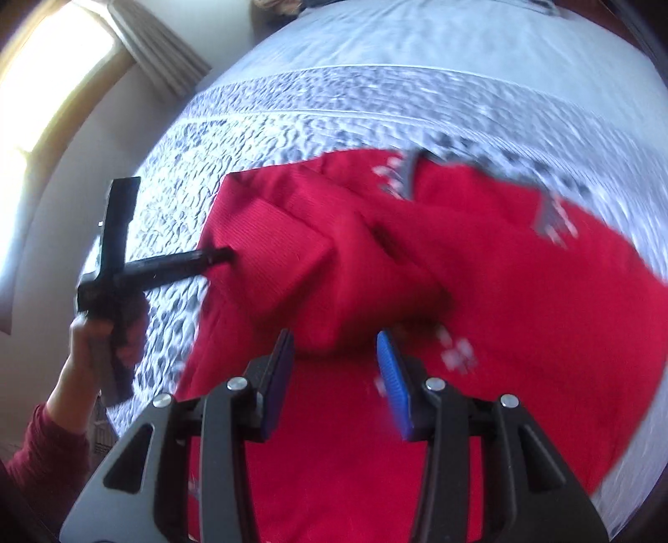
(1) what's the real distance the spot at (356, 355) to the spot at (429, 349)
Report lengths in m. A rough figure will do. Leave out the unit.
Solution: 0.06
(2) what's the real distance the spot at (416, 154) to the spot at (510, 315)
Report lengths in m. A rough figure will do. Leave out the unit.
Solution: 0.19
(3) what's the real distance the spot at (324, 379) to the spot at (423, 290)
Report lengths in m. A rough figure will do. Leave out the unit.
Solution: 0.11
